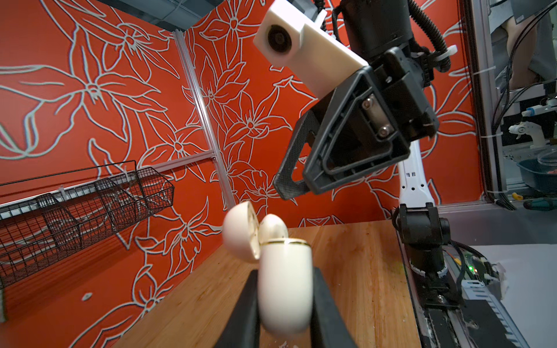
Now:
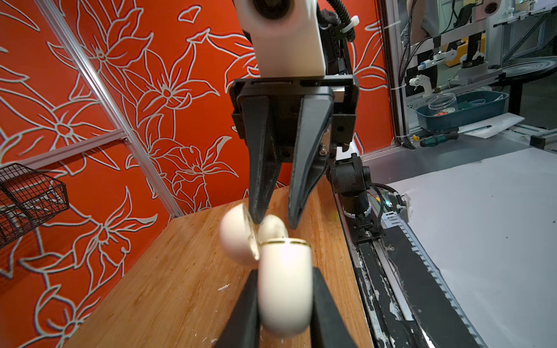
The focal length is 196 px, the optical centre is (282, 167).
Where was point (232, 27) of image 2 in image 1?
hidden
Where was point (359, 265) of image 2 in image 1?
[428, 334]
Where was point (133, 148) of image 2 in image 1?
[217, 166]
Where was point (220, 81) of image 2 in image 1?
[295, 118]
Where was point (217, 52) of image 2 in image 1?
[296, 94]
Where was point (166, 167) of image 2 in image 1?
[238, 185]
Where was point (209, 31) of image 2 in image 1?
[292, 78]
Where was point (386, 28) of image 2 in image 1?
[477, 74]
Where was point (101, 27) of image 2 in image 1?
[215, 75]
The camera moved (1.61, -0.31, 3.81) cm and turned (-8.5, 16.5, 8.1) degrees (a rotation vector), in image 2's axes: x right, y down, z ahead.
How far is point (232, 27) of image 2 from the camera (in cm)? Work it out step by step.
Match in image 1: hidden, so can't triangulate
Estimated depth: about 64.0 cm
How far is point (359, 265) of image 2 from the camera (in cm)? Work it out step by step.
Match in image 1: (428, 334)
Lens distortion: small, but non-square pixels can throw off triangulation
Estimated depth: about 38.5 cm
